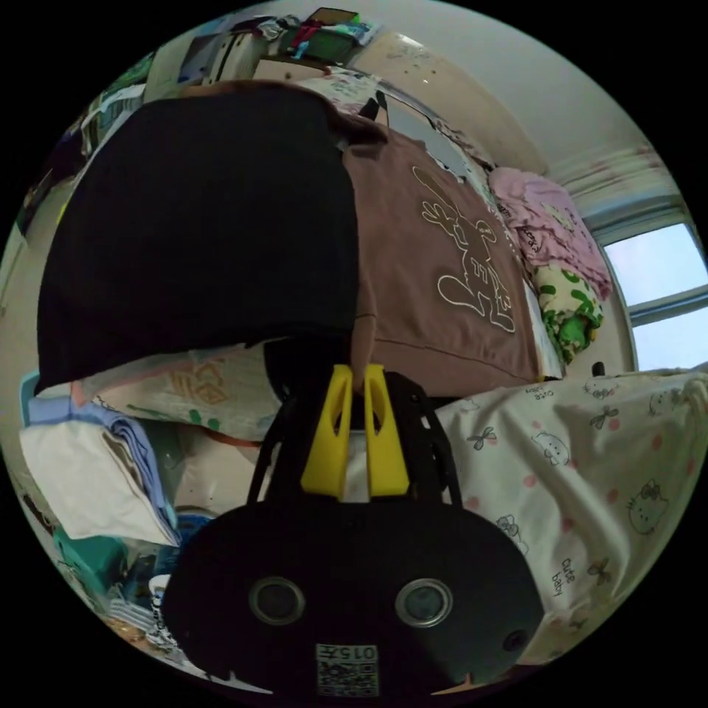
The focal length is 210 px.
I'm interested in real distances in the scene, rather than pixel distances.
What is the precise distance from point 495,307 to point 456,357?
286 millimetres

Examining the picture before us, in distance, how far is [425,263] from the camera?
0.38 meters

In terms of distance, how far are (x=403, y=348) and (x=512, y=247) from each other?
117.8 cm

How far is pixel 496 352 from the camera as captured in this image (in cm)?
47.3

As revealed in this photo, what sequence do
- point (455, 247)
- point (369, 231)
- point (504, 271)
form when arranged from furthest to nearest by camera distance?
point (504, 271) > point (455, 247) > point (369, 231)

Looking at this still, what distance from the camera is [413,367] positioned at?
1.115ft

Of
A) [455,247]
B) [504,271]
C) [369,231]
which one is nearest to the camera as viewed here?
[369,231]

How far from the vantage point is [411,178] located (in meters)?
0.45

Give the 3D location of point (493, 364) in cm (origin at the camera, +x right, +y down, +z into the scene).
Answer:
(34.4, 0.9, 45.5)

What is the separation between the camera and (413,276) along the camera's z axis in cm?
35.8

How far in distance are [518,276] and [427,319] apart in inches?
30.39

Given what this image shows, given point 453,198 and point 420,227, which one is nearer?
point 420,227

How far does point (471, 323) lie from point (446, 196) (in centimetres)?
48.2

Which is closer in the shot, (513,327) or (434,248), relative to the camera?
(434,248)

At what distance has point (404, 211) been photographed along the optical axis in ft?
1.29

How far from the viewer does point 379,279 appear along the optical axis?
1.064ft

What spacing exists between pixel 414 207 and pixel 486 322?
0.34 meters

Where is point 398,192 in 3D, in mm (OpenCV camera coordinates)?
(105, -413, 402)

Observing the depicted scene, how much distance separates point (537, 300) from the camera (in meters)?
0.97

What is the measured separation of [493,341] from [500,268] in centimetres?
36.6

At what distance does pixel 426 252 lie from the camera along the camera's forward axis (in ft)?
1.29

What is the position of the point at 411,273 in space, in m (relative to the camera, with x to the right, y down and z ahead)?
(0.102, -0.160, 0.357)

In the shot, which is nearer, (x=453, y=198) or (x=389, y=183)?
(x=389, y=183)
